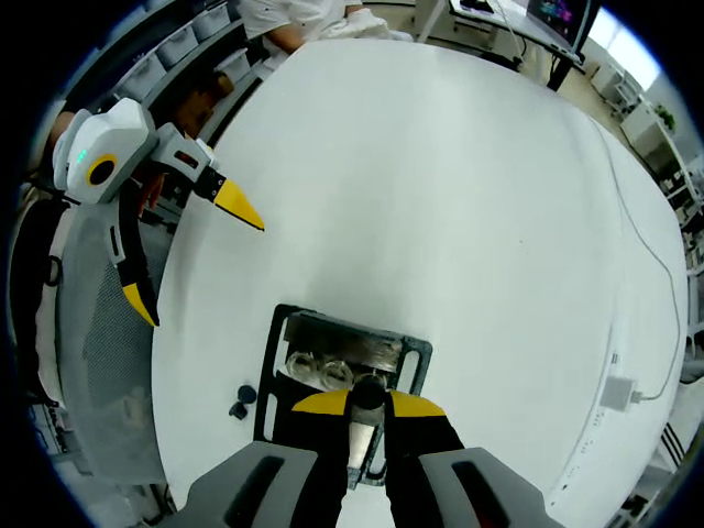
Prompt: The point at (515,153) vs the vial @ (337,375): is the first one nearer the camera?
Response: no

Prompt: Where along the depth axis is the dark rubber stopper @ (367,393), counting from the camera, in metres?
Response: 0.116 metres

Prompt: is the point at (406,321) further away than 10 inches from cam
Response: no

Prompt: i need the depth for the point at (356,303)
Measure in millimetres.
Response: 194 millimetres

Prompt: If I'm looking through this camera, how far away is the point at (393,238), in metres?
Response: 0.201 metres

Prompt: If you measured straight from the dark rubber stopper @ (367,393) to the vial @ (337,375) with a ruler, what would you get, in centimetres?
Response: 2.9 centimetres

